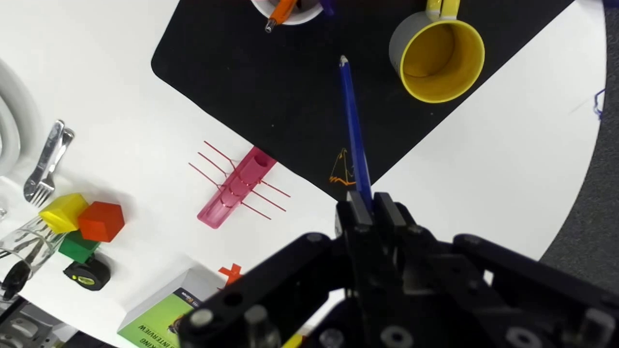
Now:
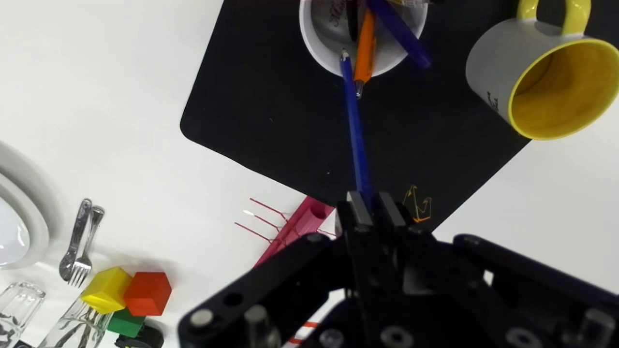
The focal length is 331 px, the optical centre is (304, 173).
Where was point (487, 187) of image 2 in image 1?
[406, 160]
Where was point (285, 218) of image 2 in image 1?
[233, 165]
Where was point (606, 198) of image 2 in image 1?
[504, 185]
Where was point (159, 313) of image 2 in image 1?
[108, 241]
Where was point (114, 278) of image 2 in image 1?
[73, 202]
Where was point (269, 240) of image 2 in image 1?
[217, 185]
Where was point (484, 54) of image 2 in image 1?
[398, 33]
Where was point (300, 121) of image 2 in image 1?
[252, 74]
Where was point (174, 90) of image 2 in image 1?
[150, 29]
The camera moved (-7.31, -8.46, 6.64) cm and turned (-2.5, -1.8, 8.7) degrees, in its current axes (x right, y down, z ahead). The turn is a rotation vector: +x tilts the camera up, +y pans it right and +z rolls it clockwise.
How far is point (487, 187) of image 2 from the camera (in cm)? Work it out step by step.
Match in image 1: (406, 160)
Lens distortion: small
Corrected for the turn = (406, 160) rotated by (2.5, 1.8, -8.7) degrees = (414, 129)
Parallax in x = 414 - 487 = -73 px
Pixels from centre = 414 - 304 = 110 px
Depth = (focal length · move right - pixels from centre · move ahead) / parallax = (331 · (-7.31) - 110 · 6.64) / (-73) = (-2419.61 - 730.4) / (-73) = -3150.01 / (-73) = 43.2 cm
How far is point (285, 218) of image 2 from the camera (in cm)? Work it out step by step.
Match in image 1: (233, 165)
Lens distortion: small
Corrected for the turn = (233, 165) rotated by (2.5, 1.8, -8.7) degrees = (242, 161)
Parallax in y = 161 - 218 = -57 px
Pixels from centre = 161 - 173 = -12 px
Depth = (focal length · move down - pixels from centre · move ahead) / parallax = (331 · (-8.46) - (-12) · 6.64) / (-57) = (-2800.26 - (-79.68)) / (-57) = -2720.58 / (-57) = 47.7 cm
